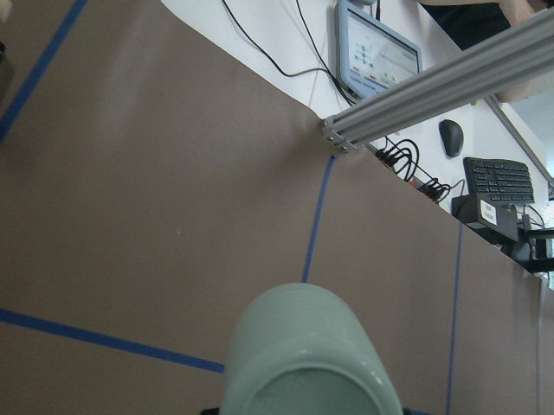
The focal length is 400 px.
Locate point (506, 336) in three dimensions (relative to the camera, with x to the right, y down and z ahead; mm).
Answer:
(493, 274, 860)

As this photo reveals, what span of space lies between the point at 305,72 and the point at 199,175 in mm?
361

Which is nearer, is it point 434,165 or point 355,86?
point 355,86

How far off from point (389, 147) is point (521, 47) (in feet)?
1.321

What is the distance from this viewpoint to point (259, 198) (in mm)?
541

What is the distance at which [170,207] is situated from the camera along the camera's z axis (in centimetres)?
46.3

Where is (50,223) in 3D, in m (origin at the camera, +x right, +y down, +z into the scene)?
(-0.219, 0.014, 0.388)

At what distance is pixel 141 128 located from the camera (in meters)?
0.461

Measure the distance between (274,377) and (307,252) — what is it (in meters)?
0.452

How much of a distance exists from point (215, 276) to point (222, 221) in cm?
6.8

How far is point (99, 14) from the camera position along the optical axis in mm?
458

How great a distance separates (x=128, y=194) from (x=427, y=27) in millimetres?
861

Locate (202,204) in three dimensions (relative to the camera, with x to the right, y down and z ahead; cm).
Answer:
(-9.1, -0.6, 48.8)

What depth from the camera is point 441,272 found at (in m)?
0.757

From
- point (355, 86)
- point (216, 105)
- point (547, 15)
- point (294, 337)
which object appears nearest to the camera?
point (294, 337)

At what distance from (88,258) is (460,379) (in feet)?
2.204

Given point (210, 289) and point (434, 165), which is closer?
point (210, 289)

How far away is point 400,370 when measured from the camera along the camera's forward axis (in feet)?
2.094

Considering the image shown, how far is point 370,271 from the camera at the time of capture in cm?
64.0

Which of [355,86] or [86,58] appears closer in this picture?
[86,58]

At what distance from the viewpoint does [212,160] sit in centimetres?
50.8

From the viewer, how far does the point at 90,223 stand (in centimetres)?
40.9

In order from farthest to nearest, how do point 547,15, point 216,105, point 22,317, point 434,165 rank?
point 434,165, point 216,105, point 547,15, point 22,317
